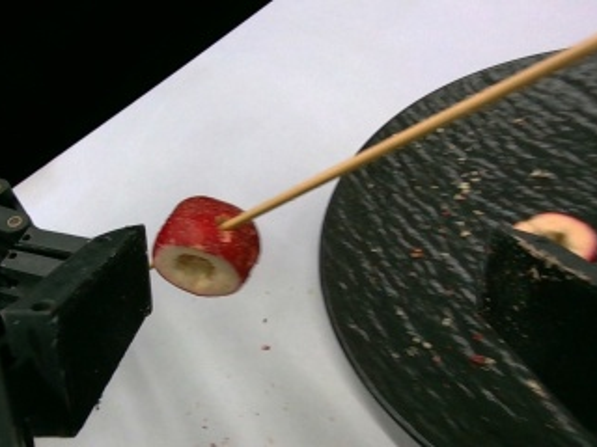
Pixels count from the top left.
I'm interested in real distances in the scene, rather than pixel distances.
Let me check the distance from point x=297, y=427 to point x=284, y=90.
About 258 mm, straight-line.

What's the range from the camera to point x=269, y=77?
359 mm, roughly.

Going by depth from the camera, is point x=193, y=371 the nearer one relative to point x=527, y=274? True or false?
False.

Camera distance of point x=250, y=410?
I'd estimate 177 mm.

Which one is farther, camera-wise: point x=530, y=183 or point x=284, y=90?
point x=284, y=90

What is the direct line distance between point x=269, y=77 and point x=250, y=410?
Straight line: 280 mm.

